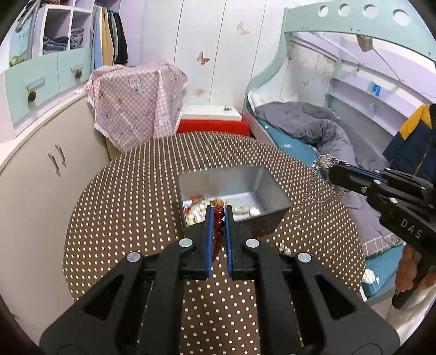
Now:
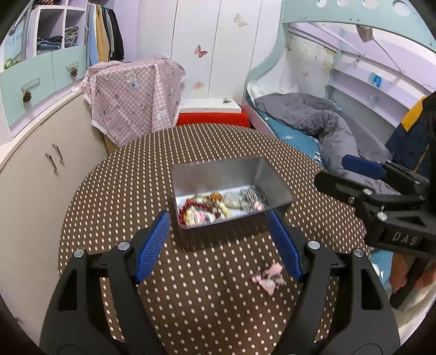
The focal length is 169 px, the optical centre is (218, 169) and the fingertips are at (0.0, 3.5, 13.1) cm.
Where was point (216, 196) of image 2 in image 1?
[218, 202]
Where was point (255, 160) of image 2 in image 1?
[255, 168]
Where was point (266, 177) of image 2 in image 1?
[265, 184]
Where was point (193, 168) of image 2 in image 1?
[197, 175]
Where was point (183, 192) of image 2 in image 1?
[187, 197]
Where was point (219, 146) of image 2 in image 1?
[221, 154]
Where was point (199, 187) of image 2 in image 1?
[202, 192]
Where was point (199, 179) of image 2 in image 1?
[203, 185]
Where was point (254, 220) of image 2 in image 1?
[251, 224]
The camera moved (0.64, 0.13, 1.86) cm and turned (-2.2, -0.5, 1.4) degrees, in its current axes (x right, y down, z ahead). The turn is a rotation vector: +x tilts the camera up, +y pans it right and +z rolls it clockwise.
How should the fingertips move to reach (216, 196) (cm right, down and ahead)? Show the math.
Match in image 1: (218, 202)
Lens distortion: small
Without the rotation = (218, 202) rotated by (2.2, 0.5, -1.4) degrees = (220, 195)
Disparity in x = 220 − 216 = 4 px, too small to triangulate
Depth by eye ≈ 26.2 cm
Right of the camera = (x − centre x) × depth / focal length = (216 − 218) × 26.2 / 169 = -0.3 cm
Down from the camera = (y − centre y) × depth / focal length = (196 − 169) × 26.2 / 169 = 4.2 cm
Offset = (right, down, depth) − fingertips = (-0.3, 4.2, 26.2) − (0.0, 3.5, 13.1) = (-0.3, 0.7, 13.1) cm
Between the fingers? no
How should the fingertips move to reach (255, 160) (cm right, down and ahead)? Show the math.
Match in image 1: (255, 168)
Lens distortion: small
Without the rotation = (255, 168) rotated by (2.2, 0.5, -1.4) degrees = (256, 161)
Disparity in x = 256 − 255 = 1 px, too small to triangulate
Depth by eye ≈ 25.4 cm
Right of the camera = (x − centre x) × depth / focal length = (255 − 218) × 25.4 / 169 = 5.6 cm
Down from the camera = (y − centre y) × depth / focal length = (160 − 169) × 25.4 / 169 = -1.4 cm
Offset = (right, down, depth) − fingertips = (5.6, -1.4, 25.4) − (0.0, 3.5, 13.1) = (5.6, -4.9, 12.3) cm
Between the fingers? no
